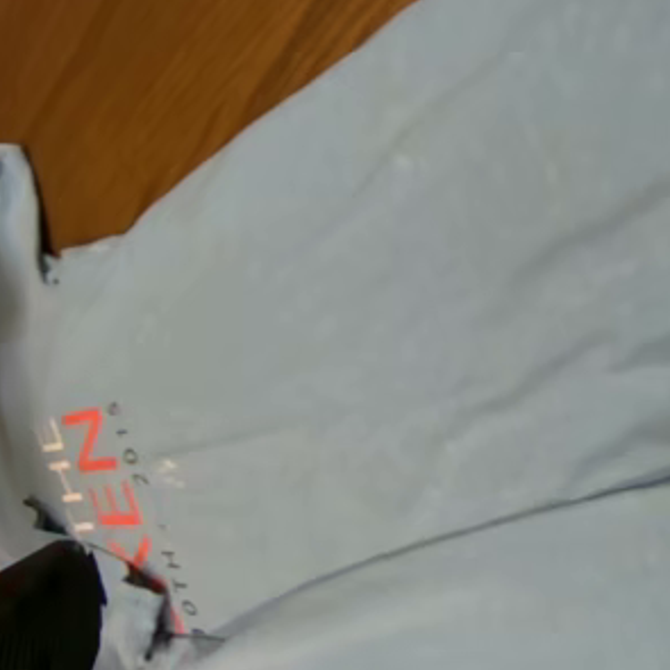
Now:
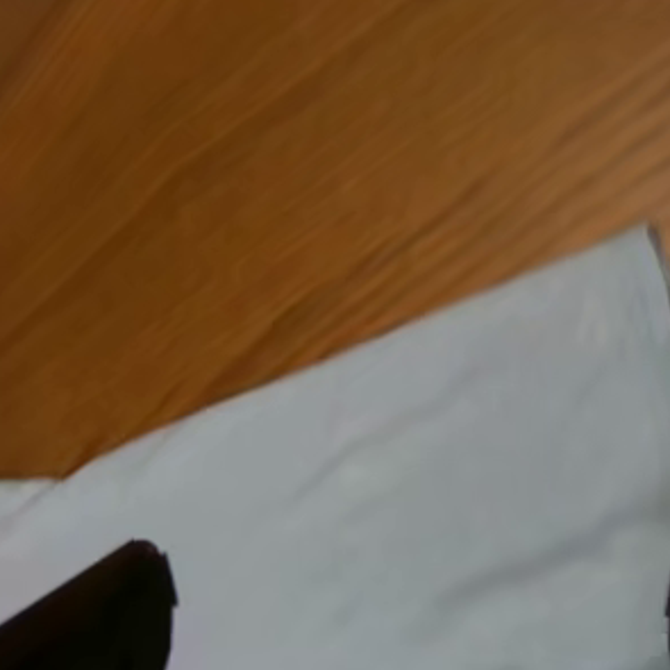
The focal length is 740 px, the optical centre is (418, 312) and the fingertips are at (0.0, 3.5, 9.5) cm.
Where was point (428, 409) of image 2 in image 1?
[482, 71]
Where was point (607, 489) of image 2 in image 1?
out of view
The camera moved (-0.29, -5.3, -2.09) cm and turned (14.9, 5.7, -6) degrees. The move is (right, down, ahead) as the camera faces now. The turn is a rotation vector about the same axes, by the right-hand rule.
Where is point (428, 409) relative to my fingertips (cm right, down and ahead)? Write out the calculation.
In image 1: (482, 71)
Lens distortion: small
Corrected for the turn = (482, 71) rotated by (-14.9, -5.7, 6) degrees = (420, 276)
Disparity in y = 276 - 409 = -133 px
Pixels from centre = 276 - 312 = -36 px
Depth = (focal length · move down - pixels from centre · move ahead) / disparity = (740 · (-5.3) - (-36) · (-2.09)) / (-133) = (-3922 - 75.24) / (-133) = -3997.24 / (-133) = 30.1 cm
Right of the camera = (x - centre x) · depth / focal length = (428 - 418) · 30.1 / 740 = 0.4 cm
Down from the camera = (y - centre y) · depth / focal length = (409 - 312) · 30.1 / 740 = 3.9 cm
Offset = (right, down, depth) - fingertips = (0.4, 3.9, 30.1) - (0.0, 3.5, 9.5) = (0.4, 0.4, 20.6) cm
Between the fingers? no
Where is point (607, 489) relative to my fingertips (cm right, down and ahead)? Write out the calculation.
In image 1: out of view, so can't triangulate
Depth by eye ≈ 26.1 cm
Right of the camera = (x - centre x) · depth / focal length = (607 - 418) · 26.1 / 740 = 6.7 cm
Down from the camera = (y - centre y) · depth / focal length = (489 - 312) · 26.1 / 740 = 6.2 cm
Offset = (right, down, depth) - fingertips = (6.7, 6.2, 26.1) - (0.0, 3.5, 9.5) = (6.7, 2.7, 16.6) cm
Between the fingers? no
